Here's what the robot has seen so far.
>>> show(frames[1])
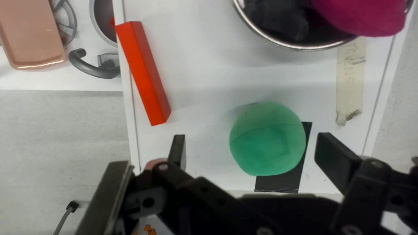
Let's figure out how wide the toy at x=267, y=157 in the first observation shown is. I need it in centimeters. 6.5cm
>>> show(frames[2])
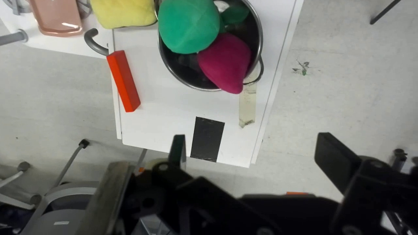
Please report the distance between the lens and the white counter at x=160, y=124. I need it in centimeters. 40.9cm
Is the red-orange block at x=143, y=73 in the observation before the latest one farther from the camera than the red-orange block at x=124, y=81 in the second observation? no
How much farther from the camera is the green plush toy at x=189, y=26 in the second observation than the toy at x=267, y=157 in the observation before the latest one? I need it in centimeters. 3.2cm
